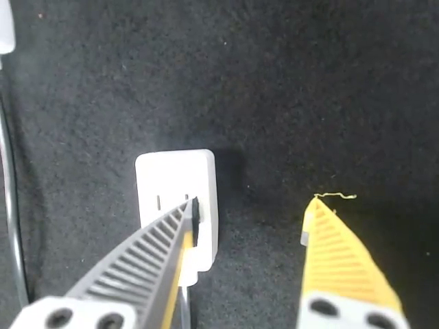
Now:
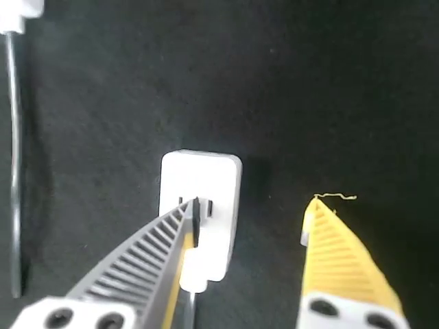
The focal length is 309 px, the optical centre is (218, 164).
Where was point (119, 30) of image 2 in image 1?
[82, 49]
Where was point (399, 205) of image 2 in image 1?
[380, 175]
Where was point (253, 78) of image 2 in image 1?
[212, 71]
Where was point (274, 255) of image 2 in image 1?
[261, 244]
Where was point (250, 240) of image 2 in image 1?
[236, 232]
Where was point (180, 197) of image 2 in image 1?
[158, 196]
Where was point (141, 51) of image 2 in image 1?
[105, 65]
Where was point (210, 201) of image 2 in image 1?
[186, 195]
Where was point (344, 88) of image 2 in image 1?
[303, 64]
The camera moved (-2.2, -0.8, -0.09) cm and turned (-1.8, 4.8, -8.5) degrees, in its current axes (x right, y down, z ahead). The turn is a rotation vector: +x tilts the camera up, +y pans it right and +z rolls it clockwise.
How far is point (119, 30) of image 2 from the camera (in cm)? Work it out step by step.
Match in image 1: (82, 49)
Lens distortion: small
With the camera's turn undone = (82, 49) rotated by (1.8, -4.8, 8.5) degrees = (68, 11)
Shift in x = 68 - 119 = -51 px
Pixels from centre = 68 - 218 = -150 px
Depth = (focal length * move right - pixels from centre * move ahead) / shift = (309 * (-2.2) - (-150) * (-0.09)) / (-51) = (-679.8 - 13.5) / (-51) = -693.3 / (-51) = 13.6 cm
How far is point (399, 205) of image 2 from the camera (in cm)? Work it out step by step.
Match in image 1: (380, 175)
Lens distortion: small
With the camera's turn undone = (380, 175) rotated by (1.8, -4.8, 8.5) degrees = (346, 186)
Shift in x = 346 - 399 = -53 px
Pixels from centre = 346 - 218 = 128 px
Depth = (focal length * move right - pixels from centre * move ahead) / shift = (309 * (-2.2) - 128 * (-0.09)) / (-53) = (-679.8 - (-11.52)) / (-53) = -668.28 / (-53) = 12.6 cm
